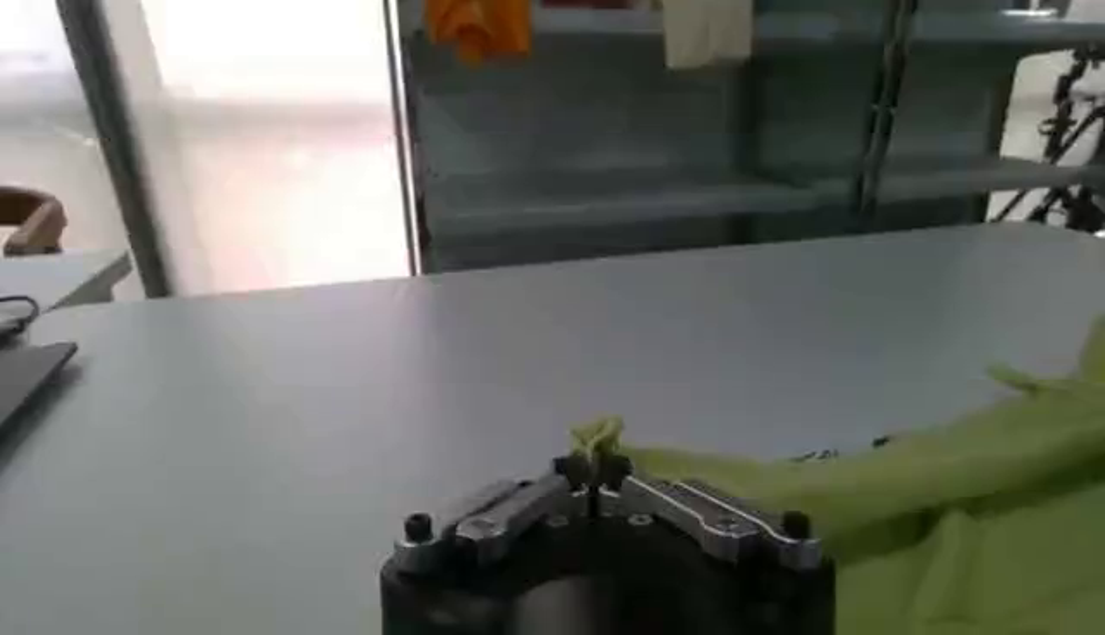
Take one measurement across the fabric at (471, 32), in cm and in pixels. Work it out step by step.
Physical span ≈ 17.9 cm
Edge pixels: (427, 32), (530, 32)
Span in the image = 530 − 427 = 103 px
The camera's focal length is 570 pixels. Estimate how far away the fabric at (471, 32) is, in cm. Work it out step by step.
Distance from the camera = focal length × physical span ÷ span in the image = 570 × 17.9 ÷ 103 = 99.1 cm
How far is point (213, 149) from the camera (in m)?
1.455
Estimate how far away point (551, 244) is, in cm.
151.9
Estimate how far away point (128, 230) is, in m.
1.467
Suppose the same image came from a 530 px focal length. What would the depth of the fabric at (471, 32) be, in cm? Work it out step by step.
Distance from the camera = focal length × physical span ÷ span in the image = 530 × 17.9 ÷ 103 = 92.1 cm
